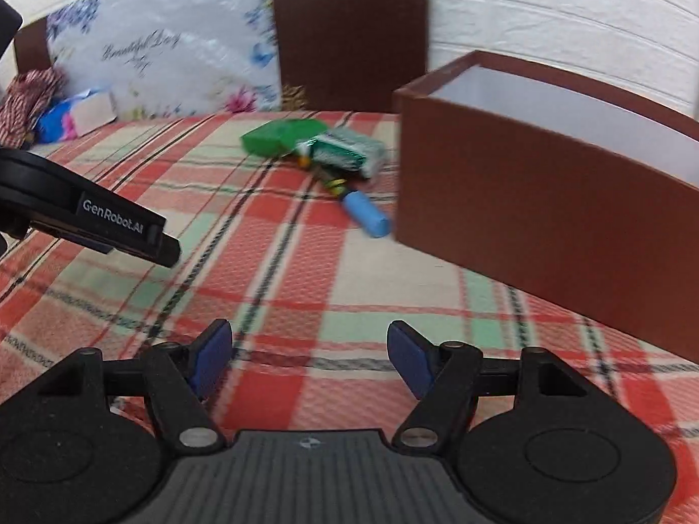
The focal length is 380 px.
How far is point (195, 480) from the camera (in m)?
0.04
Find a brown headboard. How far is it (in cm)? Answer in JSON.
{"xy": [351, 25], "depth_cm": 42.6}
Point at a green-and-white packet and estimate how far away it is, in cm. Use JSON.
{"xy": [346, 151], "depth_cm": 30.1}
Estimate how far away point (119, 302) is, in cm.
21.2
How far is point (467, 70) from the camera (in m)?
0.27
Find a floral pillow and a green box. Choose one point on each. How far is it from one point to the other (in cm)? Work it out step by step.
Floral pillow: pixel (164, 55), depth ≈ 50.3 cm
Green box: pixel (281, 137), depth ≈ 34.6 cm
Gap across the image ≈ 27.6 cm
Depth gap = 50.3 - 34.6 = 15.7 cm
Straight-line distance = sqrt(gap across the image^2 + depth gap^2) = sqrt(27.6^2 + 15.7^2) = 31.8 cm
